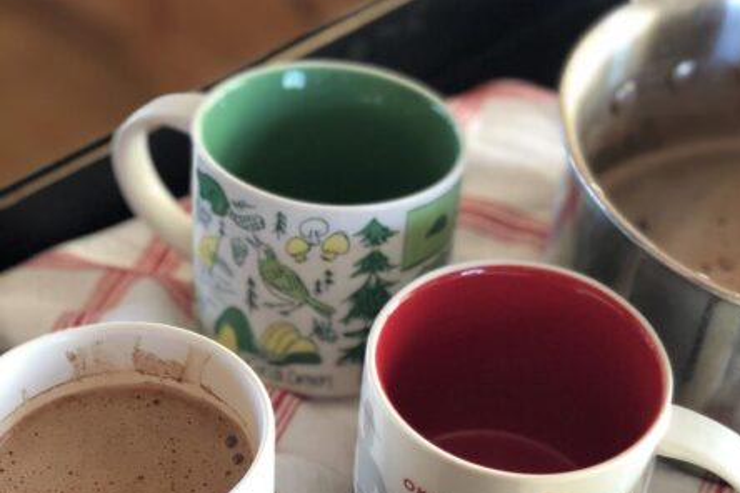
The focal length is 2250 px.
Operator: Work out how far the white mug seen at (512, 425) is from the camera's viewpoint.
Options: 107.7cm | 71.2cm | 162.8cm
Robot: 71.2cm
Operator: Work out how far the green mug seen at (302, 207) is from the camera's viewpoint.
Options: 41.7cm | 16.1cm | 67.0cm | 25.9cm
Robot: 67.0cm
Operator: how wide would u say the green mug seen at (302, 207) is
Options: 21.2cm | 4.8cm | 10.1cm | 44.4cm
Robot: 10.1cm
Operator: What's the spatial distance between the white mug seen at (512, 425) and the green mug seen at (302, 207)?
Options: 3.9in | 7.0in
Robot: 3.9in
